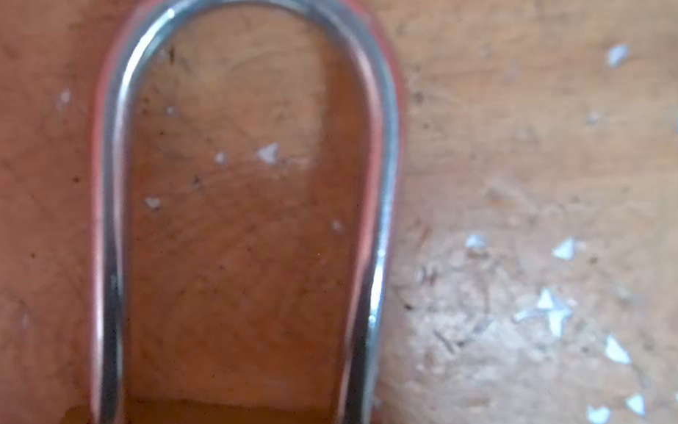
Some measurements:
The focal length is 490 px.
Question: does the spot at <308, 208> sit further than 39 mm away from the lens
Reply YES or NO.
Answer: YES

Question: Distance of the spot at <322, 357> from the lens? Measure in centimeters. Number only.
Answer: 9.1

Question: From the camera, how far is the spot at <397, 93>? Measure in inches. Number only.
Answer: 3.0

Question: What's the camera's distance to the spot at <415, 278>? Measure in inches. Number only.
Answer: 3.6

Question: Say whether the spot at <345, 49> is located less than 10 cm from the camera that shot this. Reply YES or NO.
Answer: YES

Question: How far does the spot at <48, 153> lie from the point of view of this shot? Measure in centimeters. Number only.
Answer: 7.3

